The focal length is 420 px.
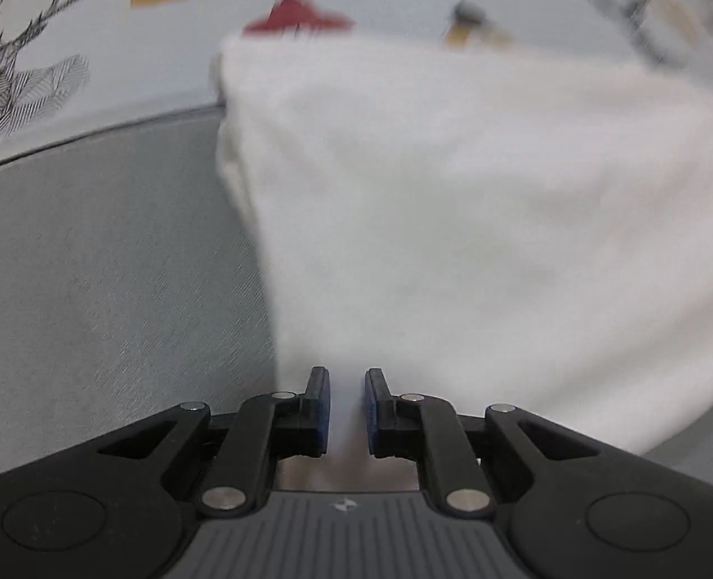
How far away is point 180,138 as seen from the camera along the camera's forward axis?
0.21m

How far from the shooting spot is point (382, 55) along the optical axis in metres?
0.23

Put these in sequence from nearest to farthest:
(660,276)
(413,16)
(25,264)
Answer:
(25,264), (660,276), (413,16)

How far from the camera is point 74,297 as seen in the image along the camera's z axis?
178 mm

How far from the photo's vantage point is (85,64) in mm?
212

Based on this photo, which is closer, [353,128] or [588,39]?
[353,128]

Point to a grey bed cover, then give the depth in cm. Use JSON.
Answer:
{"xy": [80, 266], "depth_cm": 18.2}

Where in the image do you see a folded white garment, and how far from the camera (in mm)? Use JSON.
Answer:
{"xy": [471, 216], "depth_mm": 188}

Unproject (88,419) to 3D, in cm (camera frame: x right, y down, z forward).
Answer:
(-13.0, 6.5, 16.5)

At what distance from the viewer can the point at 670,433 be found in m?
0.18

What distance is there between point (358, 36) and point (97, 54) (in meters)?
0.19

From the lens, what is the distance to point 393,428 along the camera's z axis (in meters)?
0.10

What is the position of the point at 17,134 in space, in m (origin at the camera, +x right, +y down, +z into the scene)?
(-0.228, -0.102, 0.194)

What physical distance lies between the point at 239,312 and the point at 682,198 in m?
0.29

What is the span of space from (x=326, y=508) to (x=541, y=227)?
175 millimetres

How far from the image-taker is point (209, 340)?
18.2 centimetres

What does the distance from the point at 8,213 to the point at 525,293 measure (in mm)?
296

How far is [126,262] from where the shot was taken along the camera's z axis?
0.610ft
